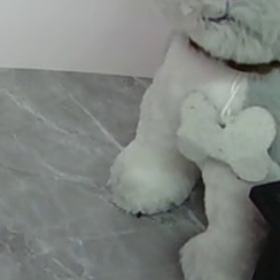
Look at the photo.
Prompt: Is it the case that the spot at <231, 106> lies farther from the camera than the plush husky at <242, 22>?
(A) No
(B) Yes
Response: B

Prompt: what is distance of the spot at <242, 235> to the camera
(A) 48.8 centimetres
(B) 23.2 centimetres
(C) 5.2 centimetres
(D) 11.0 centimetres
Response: B

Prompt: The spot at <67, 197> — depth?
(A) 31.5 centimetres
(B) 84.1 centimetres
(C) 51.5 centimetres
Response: A

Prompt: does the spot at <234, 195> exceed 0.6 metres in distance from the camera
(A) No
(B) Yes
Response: A

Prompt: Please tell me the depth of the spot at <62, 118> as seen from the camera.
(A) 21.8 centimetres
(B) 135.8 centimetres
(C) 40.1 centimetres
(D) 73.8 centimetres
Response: C

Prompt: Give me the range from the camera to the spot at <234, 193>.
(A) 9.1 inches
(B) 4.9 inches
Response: A

